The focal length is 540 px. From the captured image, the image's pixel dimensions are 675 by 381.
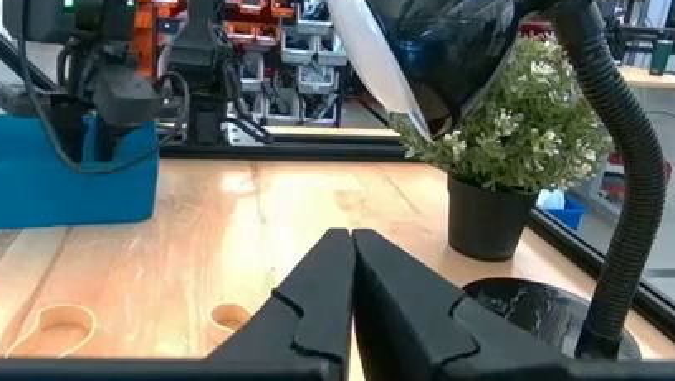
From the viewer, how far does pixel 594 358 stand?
358 mm

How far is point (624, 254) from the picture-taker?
0.340 m

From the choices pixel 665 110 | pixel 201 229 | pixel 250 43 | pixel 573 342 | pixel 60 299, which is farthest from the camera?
pixel 665 110

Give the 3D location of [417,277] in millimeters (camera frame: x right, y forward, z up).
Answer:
(12, 83, -13)

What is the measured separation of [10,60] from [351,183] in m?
0.452

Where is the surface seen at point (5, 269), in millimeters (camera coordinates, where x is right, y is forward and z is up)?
(-276, 427, -66)

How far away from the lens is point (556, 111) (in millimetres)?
442

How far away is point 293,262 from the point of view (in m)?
0.491

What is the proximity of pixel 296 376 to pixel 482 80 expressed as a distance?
0.268 metres

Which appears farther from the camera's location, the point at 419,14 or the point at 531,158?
the point at 531,158

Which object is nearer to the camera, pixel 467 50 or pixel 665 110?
pixel 467 50

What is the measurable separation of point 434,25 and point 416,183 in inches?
18.48

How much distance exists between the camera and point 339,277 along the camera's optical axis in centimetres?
8.2

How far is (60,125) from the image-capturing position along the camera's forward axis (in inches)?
19.41

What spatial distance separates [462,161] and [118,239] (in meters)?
0.323

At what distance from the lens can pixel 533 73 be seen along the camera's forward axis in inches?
17.57

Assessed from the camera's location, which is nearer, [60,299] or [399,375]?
[399,375]

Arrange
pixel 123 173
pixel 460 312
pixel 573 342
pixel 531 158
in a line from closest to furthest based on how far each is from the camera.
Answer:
pixel 460 312 < pixel 573 342 < pixel 531 158 < pixel 123 173

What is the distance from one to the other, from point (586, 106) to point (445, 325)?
16.93 inches

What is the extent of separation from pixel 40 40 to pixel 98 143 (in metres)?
0.113

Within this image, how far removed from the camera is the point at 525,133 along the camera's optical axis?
0.442 m

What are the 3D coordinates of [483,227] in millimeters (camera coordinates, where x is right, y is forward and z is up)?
(135, 516, -34)

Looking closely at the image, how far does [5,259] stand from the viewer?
443 mm
